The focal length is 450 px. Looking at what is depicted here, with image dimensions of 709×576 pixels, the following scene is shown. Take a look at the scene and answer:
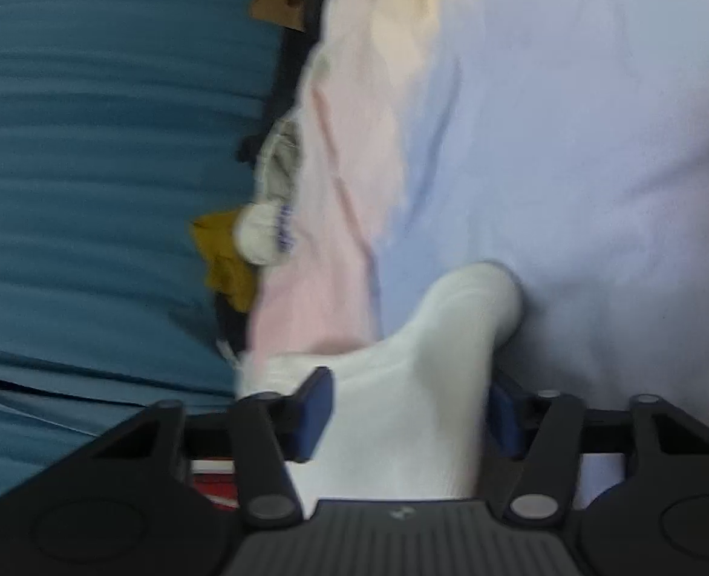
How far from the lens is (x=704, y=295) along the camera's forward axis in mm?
93

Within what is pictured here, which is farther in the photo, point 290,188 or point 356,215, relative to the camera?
point 290,188

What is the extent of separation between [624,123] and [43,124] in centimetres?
162.4

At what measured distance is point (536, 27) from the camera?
0.15 m

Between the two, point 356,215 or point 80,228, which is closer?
point 356,215

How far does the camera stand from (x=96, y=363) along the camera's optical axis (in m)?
1.35

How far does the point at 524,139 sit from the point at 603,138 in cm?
4.0

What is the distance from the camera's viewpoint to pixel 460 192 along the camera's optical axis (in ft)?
0.67

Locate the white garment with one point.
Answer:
[428, 368]

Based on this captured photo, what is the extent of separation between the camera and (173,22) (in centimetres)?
120.4

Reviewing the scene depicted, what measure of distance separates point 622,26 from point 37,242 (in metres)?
1.61

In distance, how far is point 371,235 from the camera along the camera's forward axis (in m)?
0.28

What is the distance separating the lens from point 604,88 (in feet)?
0.40

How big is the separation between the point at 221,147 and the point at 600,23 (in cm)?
137.8

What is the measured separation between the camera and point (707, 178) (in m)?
0.09

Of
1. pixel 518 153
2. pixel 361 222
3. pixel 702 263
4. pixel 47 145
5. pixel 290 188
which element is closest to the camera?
pixel 702 263

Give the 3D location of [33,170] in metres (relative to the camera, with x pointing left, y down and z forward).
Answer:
(1.090, -0.375, 1.187)

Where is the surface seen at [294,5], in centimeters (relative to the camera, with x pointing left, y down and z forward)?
(19.1, -78.6, 107.8)
